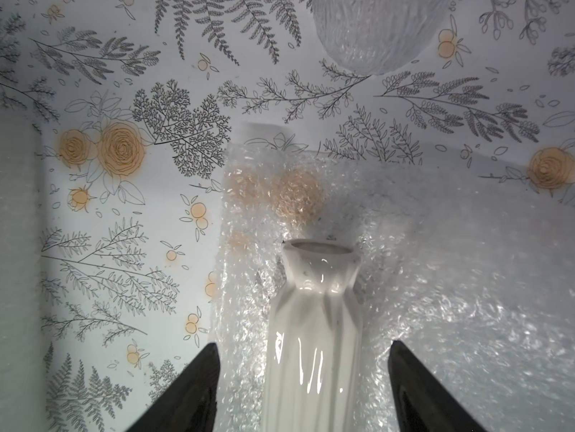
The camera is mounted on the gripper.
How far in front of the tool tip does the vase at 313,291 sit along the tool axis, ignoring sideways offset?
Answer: Around 4.4cm
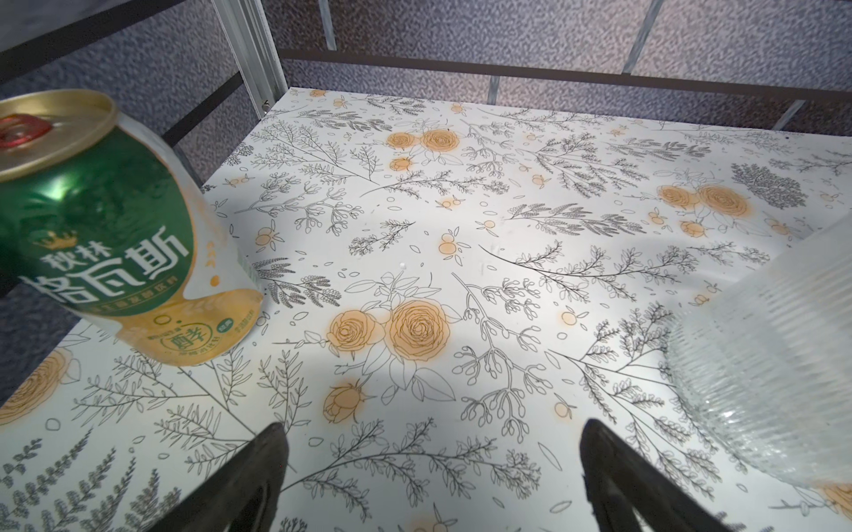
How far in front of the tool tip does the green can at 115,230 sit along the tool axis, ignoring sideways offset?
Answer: Around 3.4cm
